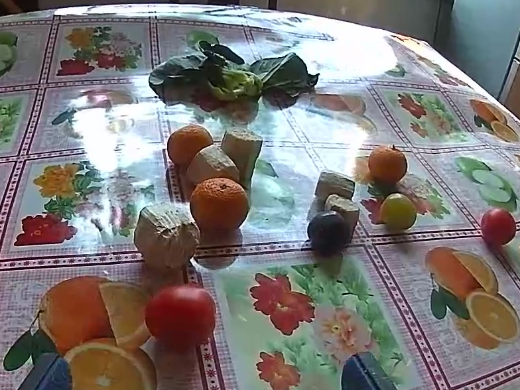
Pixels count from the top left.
Q: Which vertical edge of the frame is not the closest one to the fridge at 508,2, right or left?
A: Left.
Q: Would lifting the fridge at 508,2 straight up in the picture leave it on the left side of the image?
A: No.
Q: After spinning the image a full circle, would the red tomato at 180,314 lie left or right of centre?
A: Left.
